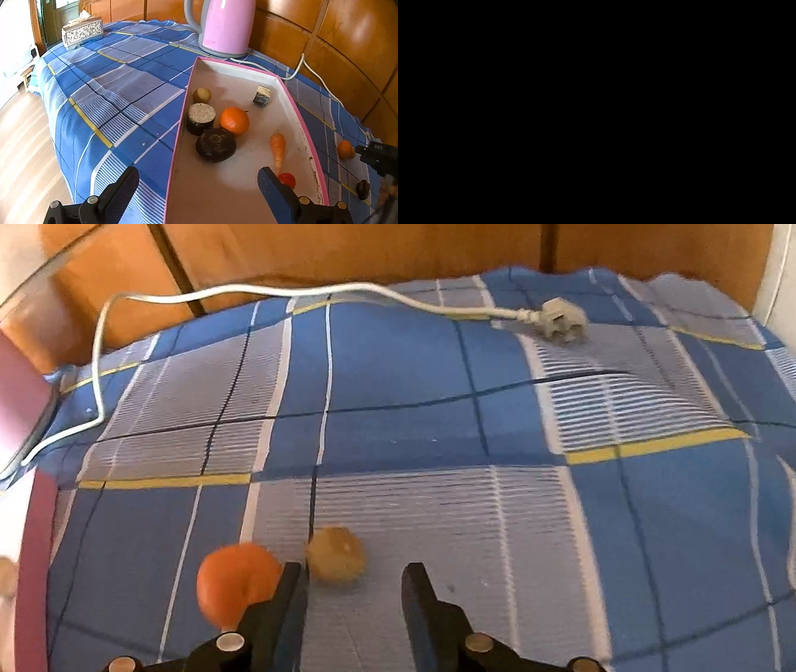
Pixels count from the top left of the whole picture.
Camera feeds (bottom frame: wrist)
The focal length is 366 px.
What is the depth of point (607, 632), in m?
0.120
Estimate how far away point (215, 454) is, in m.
0.225
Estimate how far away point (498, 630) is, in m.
0.135
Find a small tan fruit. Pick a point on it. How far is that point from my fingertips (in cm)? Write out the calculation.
Where the fingertips would meet: at (355, 576), depth ≈ 12.9 cm
Small tan fruit: at (336, 554), depth ≈ 15.1 cm
Ahead = object depth − fingertip depth = 15.1 − 12.9 = 2.2 cm
Right of the fingertips ≈ -0.8 cm
Down from the fingertips ≈ -0.4 cm
Total distance = √(ahead² + right² + down²) = √(2.2² + (-0.8)² + (-0.4)²) = 2.4 cm
